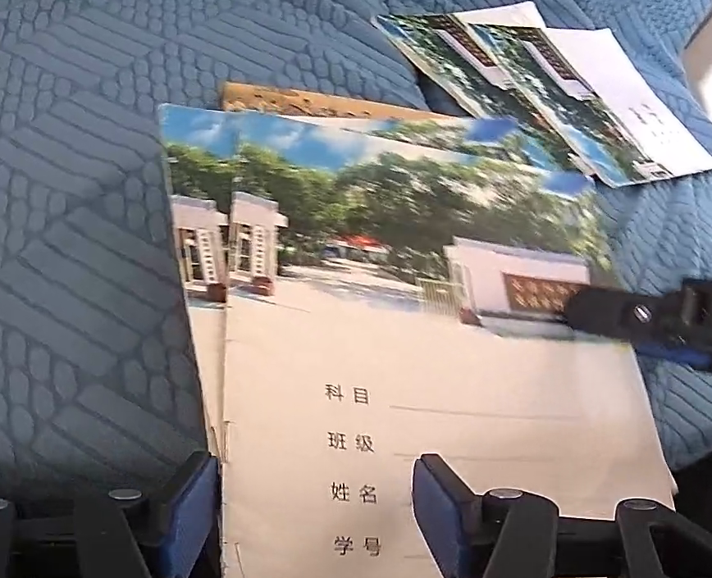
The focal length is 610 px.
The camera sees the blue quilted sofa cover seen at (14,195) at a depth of 0.23 m.
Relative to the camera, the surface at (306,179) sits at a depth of 0.23 m.
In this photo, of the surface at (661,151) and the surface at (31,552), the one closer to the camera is the surface at (31,552).
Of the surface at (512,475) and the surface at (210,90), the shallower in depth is the surface at (512,475).
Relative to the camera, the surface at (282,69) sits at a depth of 0.34 m.
